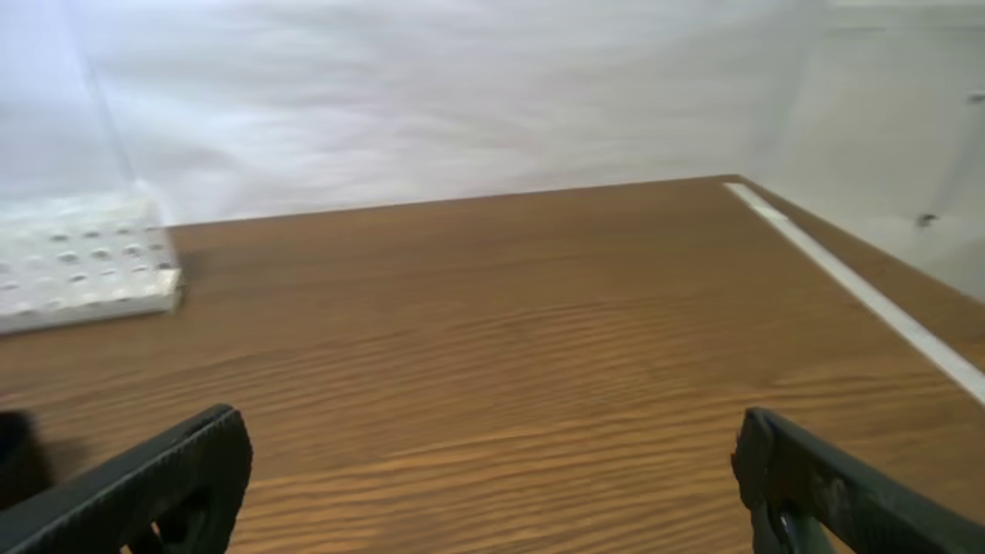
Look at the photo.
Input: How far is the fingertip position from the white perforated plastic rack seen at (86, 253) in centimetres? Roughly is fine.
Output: 43
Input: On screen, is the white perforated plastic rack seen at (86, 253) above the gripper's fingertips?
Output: yes
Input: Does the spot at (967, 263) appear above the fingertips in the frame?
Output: yes
